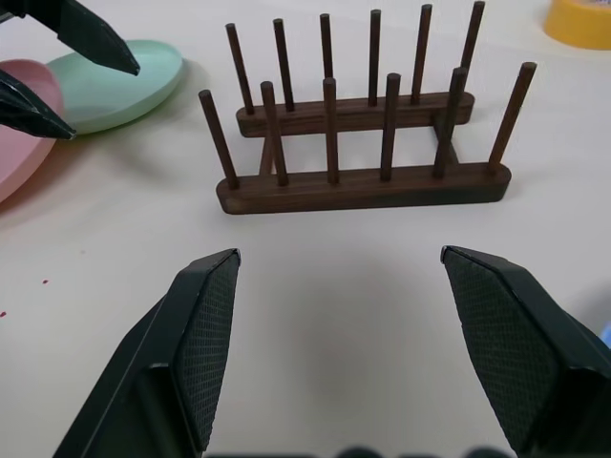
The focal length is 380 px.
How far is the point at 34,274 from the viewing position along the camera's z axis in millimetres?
264

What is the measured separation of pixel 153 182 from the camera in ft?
1.026

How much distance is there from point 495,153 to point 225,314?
0.227 meters

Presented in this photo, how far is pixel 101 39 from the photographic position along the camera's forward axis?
23.4cm

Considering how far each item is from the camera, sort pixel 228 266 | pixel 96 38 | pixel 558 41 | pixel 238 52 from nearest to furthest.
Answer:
pixel 228 266
pixel 96 38
pixel 238 52
pixel 558 41

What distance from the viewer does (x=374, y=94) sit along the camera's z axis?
32.7 centimetres

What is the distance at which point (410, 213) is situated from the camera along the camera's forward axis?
0.268 meters

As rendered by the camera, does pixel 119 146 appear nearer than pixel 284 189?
No

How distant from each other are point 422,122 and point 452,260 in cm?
25.9

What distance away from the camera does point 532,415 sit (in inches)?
2.61

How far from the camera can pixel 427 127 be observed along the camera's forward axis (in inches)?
13.00

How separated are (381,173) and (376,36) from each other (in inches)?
4.30

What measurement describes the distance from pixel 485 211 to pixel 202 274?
237 millimetres

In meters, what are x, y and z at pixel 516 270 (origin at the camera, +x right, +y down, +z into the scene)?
(0.045, 0.008, 0.079)

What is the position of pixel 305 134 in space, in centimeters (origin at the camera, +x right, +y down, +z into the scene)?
(0.5, -8.7, 34.2)

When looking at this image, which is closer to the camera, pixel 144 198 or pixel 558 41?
pixel 144 198

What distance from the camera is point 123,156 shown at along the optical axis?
338 millimetres

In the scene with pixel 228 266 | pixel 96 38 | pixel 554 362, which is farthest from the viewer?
pixel 96 38

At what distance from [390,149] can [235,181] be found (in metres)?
0.110

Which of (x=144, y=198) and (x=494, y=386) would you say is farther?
(x=144, y=198)

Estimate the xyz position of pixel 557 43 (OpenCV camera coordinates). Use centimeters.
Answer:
(27.5, -20.2, 40.3)

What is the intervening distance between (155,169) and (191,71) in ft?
0.528

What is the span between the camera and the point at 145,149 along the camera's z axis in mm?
342
